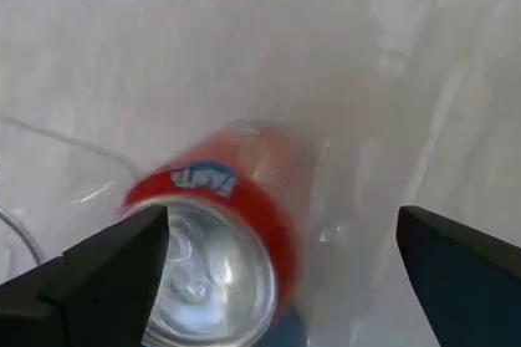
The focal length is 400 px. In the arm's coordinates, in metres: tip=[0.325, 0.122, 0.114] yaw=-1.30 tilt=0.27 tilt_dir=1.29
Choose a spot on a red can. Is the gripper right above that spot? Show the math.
Red can: pixel (220, 238)
Spot straight below the gripper: (321, 145)
Offset right in the image ≈ -0.020 m
Offset up in the image ≈ -0.005 m
Image right, in the arm's axes = (cos(yaw), sin(yaw)) = (cos(-1.30), sin(-1.30)) = (0.267, -0.964)
Image up, in the arm's axes = (-sin(yaw), cos(yaw)) = (0.964, 0.267)
Move = offset right · image right + offset up · image up = -0.020 · (0.267, -0.964) + (-0.005) · (0.964, 0.267) = (-0.010, 0.018) m
Goal = tip + move = (0.325, 0.122) + (-0.010, 0.018) = (0.315, 0.140) m
Length of the move = √((-0.010)² + 0.018²) = 0.021 m
Lined up (within 0.02 m)? 0.021 ≥ 0.02, so no
